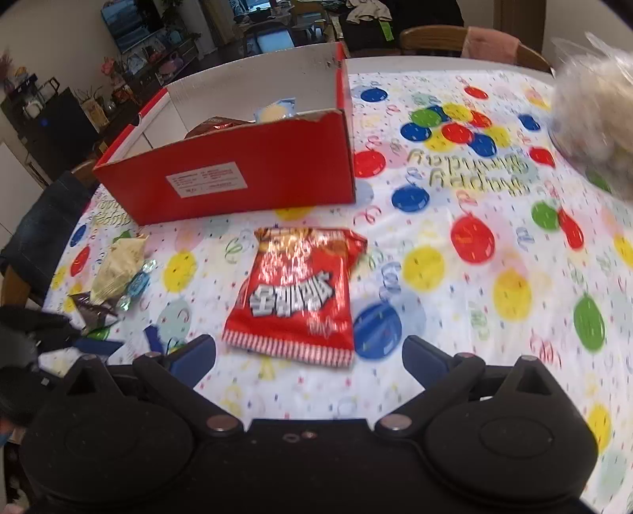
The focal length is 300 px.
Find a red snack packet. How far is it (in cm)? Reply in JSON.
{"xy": [291, 311], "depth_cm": 21.2}
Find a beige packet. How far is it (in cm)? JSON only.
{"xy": [122, 263], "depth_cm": 25.5}
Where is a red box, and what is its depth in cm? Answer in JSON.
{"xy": [295, 161], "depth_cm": 24.0}
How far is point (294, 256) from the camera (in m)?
0.227
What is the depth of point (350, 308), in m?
0.209
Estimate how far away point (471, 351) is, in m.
0.190
